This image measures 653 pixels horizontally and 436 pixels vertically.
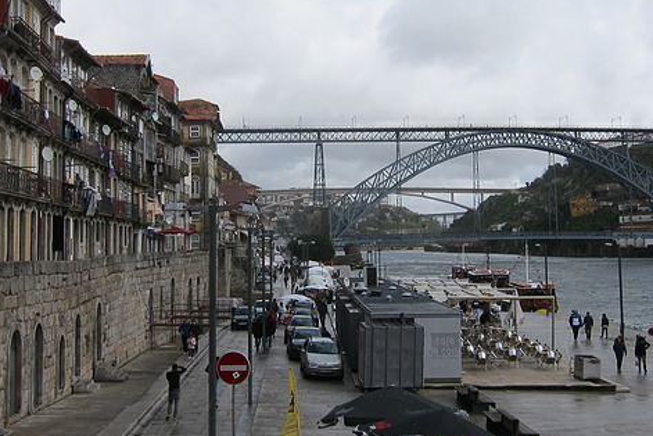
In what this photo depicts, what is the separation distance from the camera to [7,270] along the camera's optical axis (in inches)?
699

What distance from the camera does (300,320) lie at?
39200mm

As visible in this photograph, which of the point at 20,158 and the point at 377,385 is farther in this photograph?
the point at 20,158

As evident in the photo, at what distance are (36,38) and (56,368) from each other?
10536mm

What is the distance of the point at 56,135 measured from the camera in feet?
97.7

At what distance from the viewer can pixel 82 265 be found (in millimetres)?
24180

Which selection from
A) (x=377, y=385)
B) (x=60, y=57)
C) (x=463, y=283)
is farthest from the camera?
(x=463, y=283)

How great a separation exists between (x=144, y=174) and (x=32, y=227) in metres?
17.8

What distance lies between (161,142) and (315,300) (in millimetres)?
16055

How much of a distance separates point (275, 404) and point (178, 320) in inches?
776

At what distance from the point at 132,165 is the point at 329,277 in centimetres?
3527

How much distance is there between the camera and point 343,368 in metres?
25.6

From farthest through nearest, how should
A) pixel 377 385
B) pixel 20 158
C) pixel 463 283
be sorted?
pixel 463 283 → pixel 20 158 → pixel 377 385

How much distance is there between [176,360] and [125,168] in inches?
505

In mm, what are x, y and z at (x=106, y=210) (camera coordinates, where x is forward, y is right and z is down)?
(36484, -9008, -317)

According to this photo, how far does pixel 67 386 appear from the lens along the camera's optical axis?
75.6 feet

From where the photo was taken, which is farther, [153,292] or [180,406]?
[153,292]

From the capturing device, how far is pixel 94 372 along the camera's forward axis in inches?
1018

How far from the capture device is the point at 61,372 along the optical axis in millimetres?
22374

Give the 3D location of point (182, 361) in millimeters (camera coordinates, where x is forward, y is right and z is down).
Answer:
(30259, -4853, 4817)

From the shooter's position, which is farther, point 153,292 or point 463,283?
point 463,283

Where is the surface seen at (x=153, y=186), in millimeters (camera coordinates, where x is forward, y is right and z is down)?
(48000, -9324, -1684)

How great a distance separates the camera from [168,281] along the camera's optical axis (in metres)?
40.0
